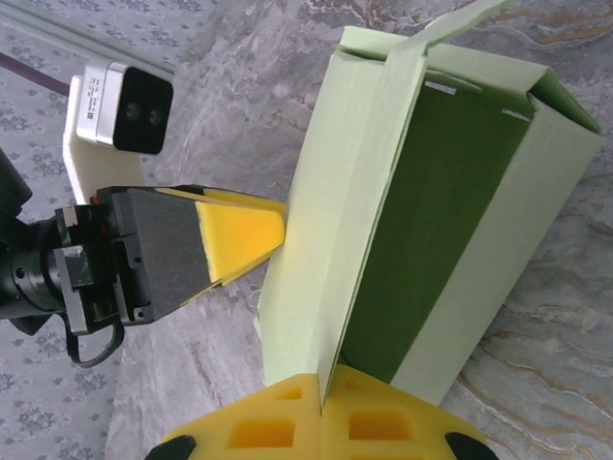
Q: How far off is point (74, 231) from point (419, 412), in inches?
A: 6.9
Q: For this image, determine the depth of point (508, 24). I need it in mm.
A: 178
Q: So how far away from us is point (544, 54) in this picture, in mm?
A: 161
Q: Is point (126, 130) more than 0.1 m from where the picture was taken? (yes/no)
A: yes
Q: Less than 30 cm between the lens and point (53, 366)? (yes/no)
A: no
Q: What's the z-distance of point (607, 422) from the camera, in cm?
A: 11.9
